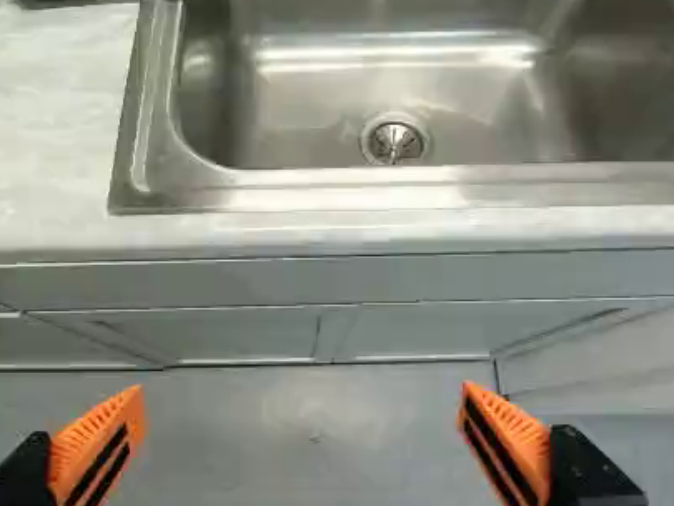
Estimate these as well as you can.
Operator: Let me know the depth of the surface at (165, 386). No need to be exact.
Robot: Approximately 1056 mm.
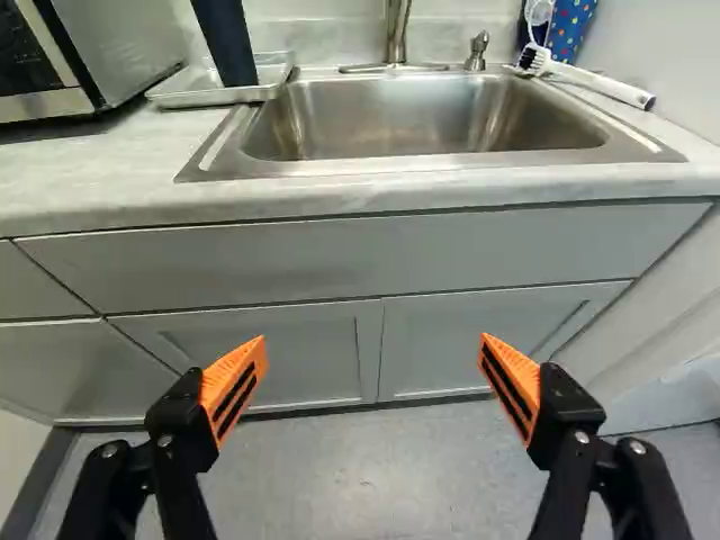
Operator: Let me know the depth of the counter @ (113, 174). No need to be exact.
Robot: Approximately 321 mm.
